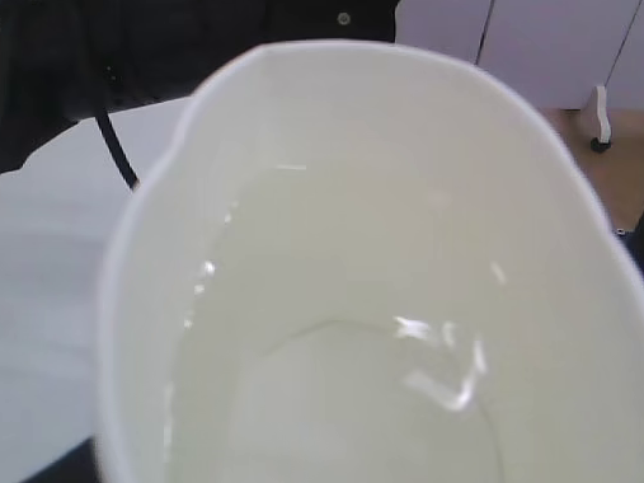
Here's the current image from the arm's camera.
Query: Next: pixel (24, 272) or pixel (617, 182), which is closer to the camera? Answer in a sentence.
Result: That would be pixel (24, 272).
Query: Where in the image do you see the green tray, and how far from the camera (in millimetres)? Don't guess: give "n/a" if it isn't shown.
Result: n/a
Query: Range to the table @ (29, 303)? Report lengths in millimetres. Tell me briefly. Don't guess: give "n/a" if it isn't shown.
Result: 413 mm.
Query: Need depth of pixel (65, 258) from the camera. Report lengths in millimetres. Answer in a sentence.
Result: Its depth is about 442 mm.
